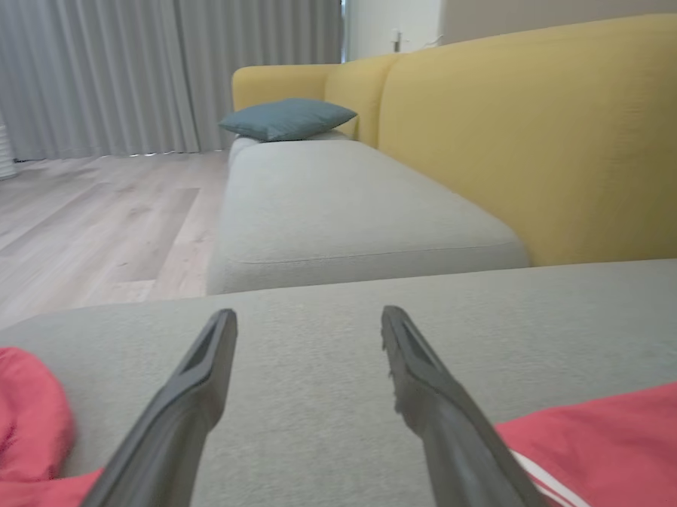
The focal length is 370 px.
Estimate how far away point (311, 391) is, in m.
0.271
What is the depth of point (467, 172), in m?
0.879
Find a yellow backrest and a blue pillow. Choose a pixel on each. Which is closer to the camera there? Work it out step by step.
Yellow backrest: at (593, 125), depth ~ 54.0 cm
Blue pillow: at (292, 119), depth ~ 156.7 cm
Compare the depths: 54.0 < 156.7
Answer: yellow backrest
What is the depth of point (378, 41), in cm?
231.6
